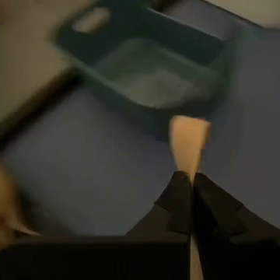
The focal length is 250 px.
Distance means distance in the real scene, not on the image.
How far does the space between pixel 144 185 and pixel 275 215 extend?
0.427 ft

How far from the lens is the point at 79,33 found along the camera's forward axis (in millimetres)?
331

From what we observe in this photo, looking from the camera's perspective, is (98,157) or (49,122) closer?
(98,157)

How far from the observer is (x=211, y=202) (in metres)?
0.075

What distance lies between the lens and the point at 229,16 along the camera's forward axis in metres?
0.381

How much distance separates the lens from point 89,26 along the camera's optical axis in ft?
1.105

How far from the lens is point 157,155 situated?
280mm

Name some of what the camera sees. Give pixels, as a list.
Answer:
- tan rubber band [188,143]

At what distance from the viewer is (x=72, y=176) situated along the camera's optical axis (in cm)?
29.2

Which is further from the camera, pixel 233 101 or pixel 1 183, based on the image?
pixel 233 101

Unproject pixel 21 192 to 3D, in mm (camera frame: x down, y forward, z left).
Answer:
(58, 295, 130)

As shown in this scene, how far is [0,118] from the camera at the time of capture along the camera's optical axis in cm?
34.8

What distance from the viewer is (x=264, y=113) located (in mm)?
276

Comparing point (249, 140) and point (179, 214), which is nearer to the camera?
point (179, 214)

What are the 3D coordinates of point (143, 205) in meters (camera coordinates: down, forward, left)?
(0.065, 0.253, -0.004)

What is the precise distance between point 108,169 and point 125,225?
6.7cm

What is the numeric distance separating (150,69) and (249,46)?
5.59 inches

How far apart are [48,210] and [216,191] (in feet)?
0.768
